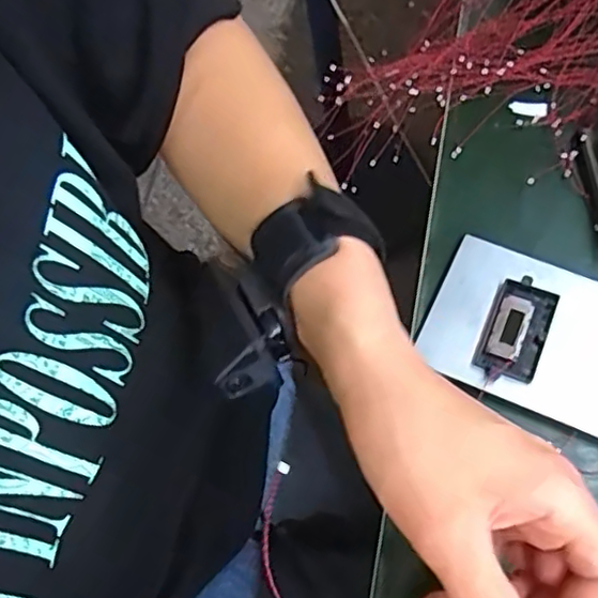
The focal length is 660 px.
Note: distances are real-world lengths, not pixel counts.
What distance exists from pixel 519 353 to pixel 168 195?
265 mm

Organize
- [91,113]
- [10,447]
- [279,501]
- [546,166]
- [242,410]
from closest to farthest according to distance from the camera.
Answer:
[10,447], [91,113], [546,166], [242,410], [279,501]

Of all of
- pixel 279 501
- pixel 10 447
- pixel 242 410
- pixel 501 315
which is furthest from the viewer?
pixel 279 501

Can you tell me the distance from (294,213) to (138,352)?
9.5 cm

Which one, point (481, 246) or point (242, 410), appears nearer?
point (481, 246)

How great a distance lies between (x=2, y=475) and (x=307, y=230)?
0.504 feet

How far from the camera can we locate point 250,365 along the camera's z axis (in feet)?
0.941

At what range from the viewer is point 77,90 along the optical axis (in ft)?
0.953

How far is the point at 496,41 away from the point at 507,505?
0.286 metres

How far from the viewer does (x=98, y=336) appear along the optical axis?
284 millimetres

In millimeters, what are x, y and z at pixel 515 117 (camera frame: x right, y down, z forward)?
(129, -107, 392)

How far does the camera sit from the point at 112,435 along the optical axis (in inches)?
11.45

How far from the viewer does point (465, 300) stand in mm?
345

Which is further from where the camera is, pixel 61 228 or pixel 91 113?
pixel 91 113

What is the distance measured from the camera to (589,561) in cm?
21.6

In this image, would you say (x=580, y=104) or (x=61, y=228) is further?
(x=580, y=104)

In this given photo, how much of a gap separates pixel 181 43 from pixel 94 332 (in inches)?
5.77

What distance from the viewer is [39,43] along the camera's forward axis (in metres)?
0.268

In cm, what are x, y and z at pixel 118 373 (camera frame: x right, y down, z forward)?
(-7.8, 3.4, 29.3)

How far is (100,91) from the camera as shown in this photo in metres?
0.303

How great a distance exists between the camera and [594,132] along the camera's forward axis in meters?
0.372

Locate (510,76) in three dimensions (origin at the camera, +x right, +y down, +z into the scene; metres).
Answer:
(0.126, -0.131, 0.394)
